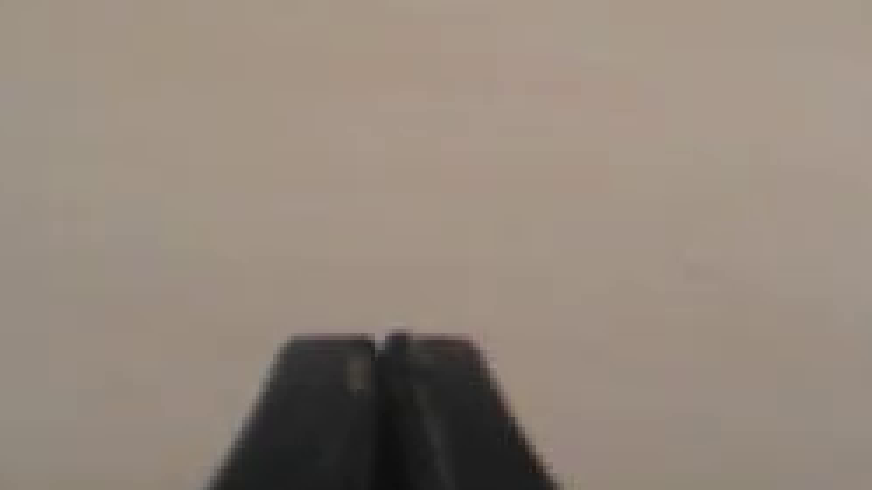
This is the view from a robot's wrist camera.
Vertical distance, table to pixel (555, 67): 0.000 metres.
